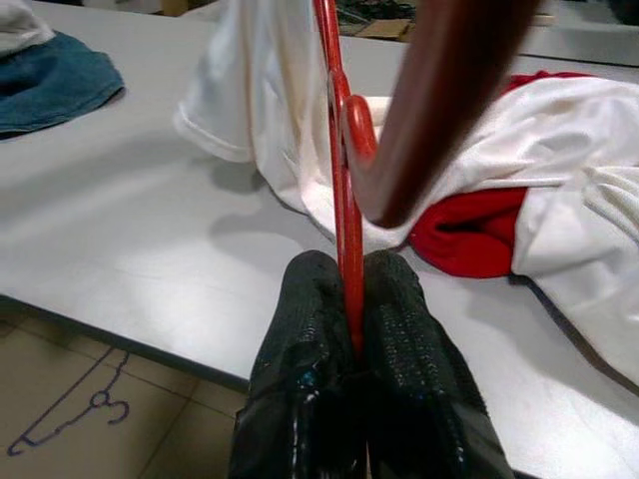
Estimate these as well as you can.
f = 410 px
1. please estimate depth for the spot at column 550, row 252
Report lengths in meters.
0.222 m
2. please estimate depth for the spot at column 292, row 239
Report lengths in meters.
0.291 m
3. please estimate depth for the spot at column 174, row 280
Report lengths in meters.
0.260 m
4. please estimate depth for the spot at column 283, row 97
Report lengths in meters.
0.265 m
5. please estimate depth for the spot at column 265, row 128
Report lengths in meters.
0.288 m
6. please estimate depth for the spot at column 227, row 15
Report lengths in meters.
0.259 m
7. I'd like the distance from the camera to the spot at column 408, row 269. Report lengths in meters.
0.081 m
